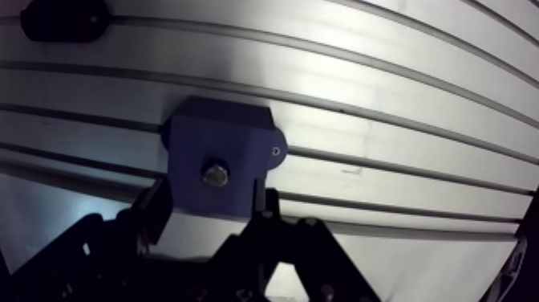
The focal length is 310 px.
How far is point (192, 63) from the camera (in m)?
0.257
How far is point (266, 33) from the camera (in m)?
0.255
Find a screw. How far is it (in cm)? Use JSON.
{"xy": [216, 173], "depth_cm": 21.4}
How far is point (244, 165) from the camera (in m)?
0.221
